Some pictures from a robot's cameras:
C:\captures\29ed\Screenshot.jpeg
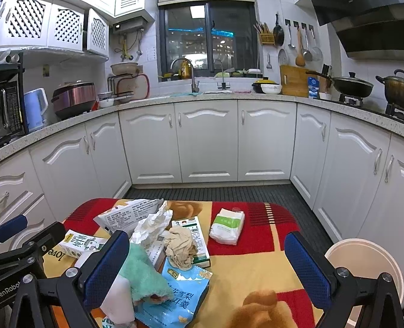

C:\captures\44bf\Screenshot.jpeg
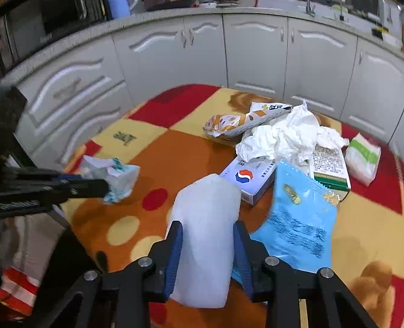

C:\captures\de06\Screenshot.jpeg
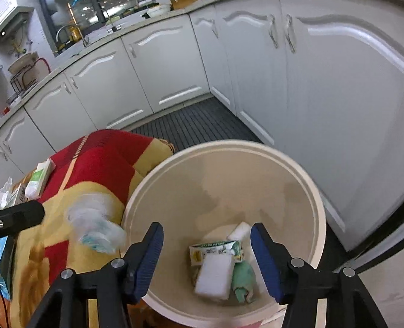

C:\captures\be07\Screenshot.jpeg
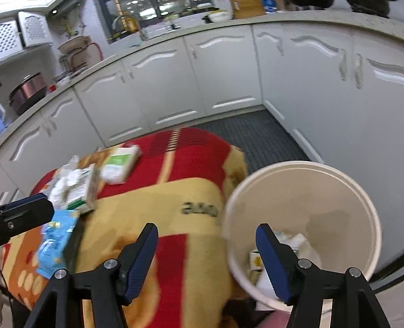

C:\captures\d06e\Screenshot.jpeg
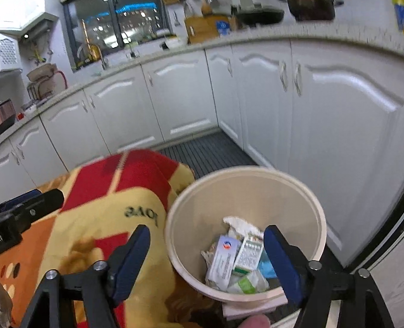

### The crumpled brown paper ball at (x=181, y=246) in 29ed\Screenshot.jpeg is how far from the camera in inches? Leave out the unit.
9.3

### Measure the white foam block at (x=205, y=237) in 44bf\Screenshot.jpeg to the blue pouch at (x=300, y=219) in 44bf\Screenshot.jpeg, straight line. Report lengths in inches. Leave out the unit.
3.3

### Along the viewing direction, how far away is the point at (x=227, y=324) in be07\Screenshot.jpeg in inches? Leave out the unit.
6.2

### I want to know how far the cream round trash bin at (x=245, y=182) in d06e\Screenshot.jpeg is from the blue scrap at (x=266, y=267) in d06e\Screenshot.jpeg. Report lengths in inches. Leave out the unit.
8.0

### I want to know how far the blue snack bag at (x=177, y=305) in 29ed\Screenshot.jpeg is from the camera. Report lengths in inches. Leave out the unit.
6.8

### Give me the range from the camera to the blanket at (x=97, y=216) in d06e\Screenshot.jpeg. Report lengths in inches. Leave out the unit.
9.6

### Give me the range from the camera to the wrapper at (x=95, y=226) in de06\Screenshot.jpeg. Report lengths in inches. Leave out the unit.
6.8

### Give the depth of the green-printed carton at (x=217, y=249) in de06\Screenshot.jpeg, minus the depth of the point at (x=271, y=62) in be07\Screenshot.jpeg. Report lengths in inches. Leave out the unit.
-24.2

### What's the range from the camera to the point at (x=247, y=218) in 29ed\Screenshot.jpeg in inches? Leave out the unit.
15.1

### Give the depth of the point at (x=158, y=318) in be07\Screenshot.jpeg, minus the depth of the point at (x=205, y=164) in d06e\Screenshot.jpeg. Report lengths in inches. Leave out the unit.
-42.5

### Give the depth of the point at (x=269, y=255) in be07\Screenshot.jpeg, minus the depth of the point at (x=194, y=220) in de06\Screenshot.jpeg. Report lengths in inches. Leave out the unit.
-11.7

